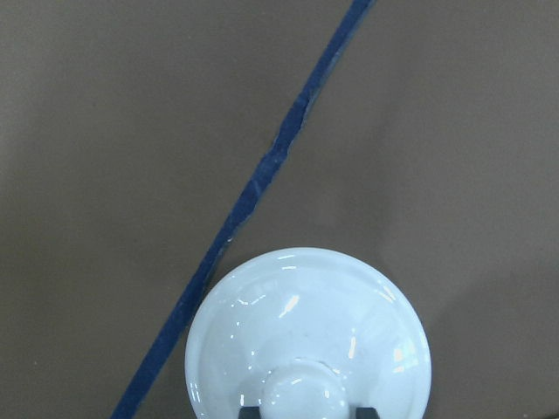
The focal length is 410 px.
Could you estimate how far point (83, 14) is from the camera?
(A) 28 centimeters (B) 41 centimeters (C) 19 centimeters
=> (C) 19 centimeters
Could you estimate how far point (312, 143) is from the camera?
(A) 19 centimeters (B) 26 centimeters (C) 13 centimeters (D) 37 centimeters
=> (A) 19 centimeters
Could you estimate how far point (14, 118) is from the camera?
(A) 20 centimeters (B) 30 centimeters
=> (A) 20 centimeters
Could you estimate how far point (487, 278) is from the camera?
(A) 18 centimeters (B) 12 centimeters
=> (A) 18 centimeters
